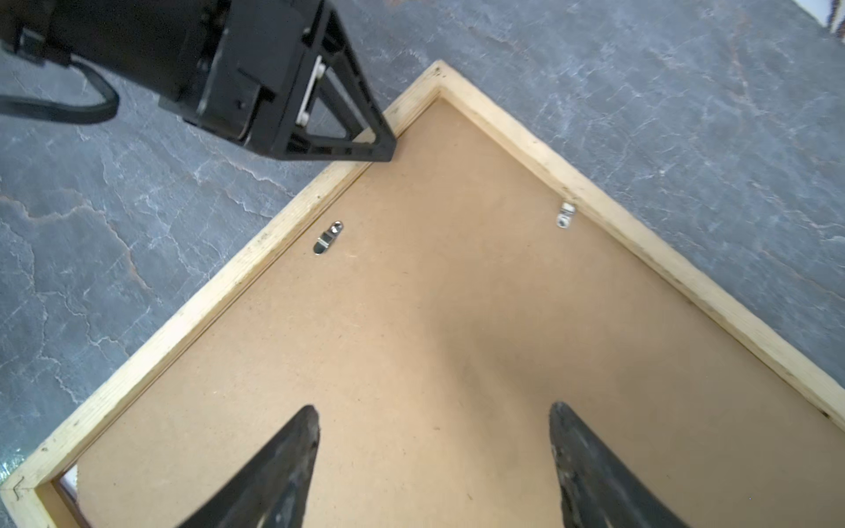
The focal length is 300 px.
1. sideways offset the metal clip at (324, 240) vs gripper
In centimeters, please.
Left 6.9 cm.
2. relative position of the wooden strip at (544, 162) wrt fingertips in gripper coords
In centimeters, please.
Right 7.7 cm, up 4.9 cm and forward 14.2 cm.
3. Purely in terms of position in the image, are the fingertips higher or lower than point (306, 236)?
Lower.
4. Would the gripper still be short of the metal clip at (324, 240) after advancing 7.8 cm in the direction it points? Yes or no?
Yes.
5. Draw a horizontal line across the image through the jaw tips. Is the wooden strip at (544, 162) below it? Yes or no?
No.
